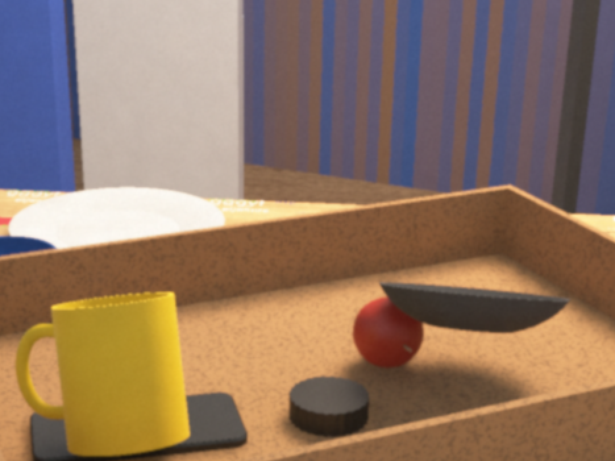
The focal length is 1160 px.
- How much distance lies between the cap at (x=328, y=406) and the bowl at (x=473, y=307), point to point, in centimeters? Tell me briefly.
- Roughly 13.1 centimeters in a straight line.
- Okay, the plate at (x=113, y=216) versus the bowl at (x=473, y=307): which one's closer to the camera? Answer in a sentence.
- The bowl is in front.
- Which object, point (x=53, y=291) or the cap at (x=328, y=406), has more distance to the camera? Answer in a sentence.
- It would be point (x=53, y=291).
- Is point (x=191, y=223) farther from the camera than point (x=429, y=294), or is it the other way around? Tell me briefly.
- Point (x=191, y=223), by depth.
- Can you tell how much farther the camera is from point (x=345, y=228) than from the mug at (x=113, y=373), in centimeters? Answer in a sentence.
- My estimate is 37.3 centimeters.
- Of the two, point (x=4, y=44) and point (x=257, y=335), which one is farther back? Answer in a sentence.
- The farther one is point (x=4, y=44).
